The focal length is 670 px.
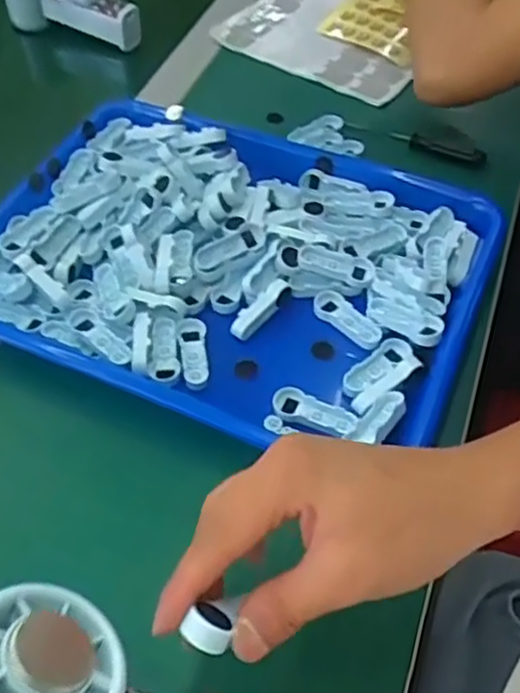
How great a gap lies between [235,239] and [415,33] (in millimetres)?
325

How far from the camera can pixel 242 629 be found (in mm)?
241

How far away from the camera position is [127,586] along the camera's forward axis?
0.380 meters

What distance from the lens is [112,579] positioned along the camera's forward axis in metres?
0.380

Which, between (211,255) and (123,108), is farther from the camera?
(123,108)

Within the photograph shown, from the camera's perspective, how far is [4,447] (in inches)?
15.60

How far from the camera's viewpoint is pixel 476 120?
1.873ft

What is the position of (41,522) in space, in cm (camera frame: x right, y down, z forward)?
(-12.7, 10.2, 38.3)

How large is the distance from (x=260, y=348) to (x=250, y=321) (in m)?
0.018

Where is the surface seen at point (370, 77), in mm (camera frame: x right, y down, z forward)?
(96, -234, 591)

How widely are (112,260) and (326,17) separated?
1.142ft

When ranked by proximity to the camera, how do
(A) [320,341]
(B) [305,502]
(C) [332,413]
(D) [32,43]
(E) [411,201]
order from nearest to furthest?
(B) [305,502] → (C) [332,413] → (A) [320,341] → (E) [411,201] → (D) [32,43]

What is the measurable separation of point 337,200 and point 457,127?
0.163 metres

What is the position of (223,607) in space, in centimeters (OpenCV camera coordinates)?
(-1.4, 9.9, 25.3)

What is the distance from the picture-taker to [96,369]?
0.384m

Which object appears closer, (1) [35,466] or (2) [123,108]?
(1) [35,466]

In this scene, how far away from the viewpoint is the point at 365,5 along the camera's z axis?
62.6 cm

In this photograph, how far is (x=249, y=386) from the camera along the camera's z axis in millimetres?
410

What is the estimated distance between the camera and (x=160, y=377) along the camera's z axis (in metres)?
0.414

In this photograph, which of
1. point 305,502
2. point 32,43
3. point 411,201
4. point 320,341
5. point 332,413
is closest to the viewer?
point 305,502

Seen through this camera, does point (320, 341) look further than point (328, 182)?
No

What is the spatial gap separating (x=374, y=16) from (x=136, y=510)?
495 millimetres

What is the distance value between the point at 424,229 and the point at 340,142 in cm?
12.0
